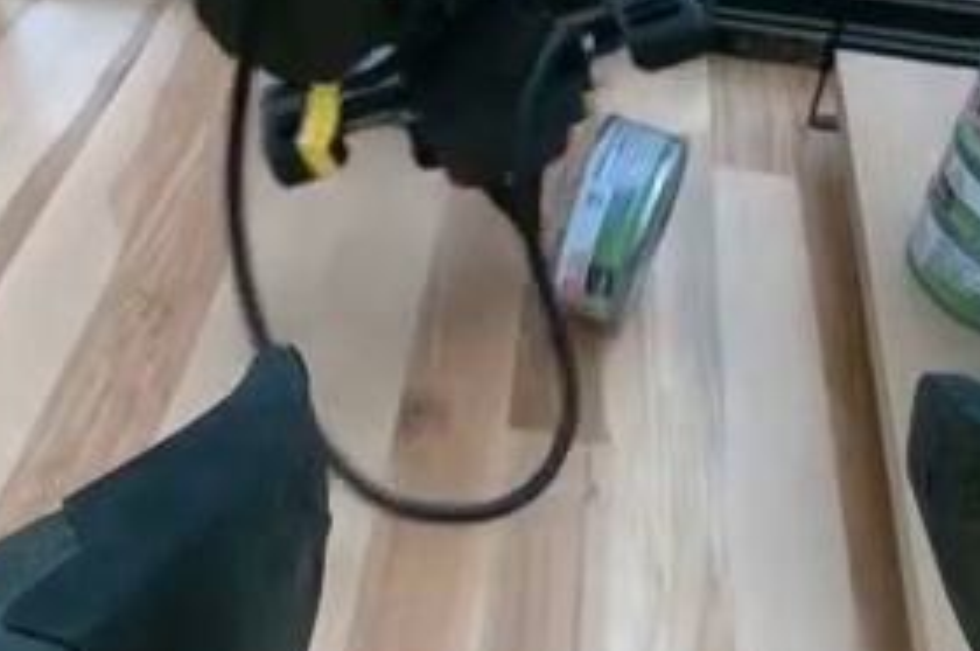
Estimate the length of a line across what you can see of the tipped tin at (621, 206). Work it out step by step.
Actual span ≈ 8.4 cm
Edges: (583, 318), (649, 126)
Apparent span = √((649 - 583)² + (318 - 126)²) = 203 px
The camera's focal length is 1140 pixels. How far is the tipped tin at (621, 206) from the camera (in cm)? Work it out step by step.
Depth = focal length · actual span / apparent span = 1140 · 8.4 / 203 = 47.2 cm
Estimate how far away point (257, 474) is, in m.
0.082
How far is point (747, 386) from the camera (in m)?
0.478
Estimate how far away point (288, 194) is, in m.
0.541
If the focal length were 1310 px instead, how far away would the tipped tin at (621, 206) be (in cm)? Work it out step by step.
Depth = focal length · actual span / apparent span = 1310 · 8.4 / 203 = 54.2 cm
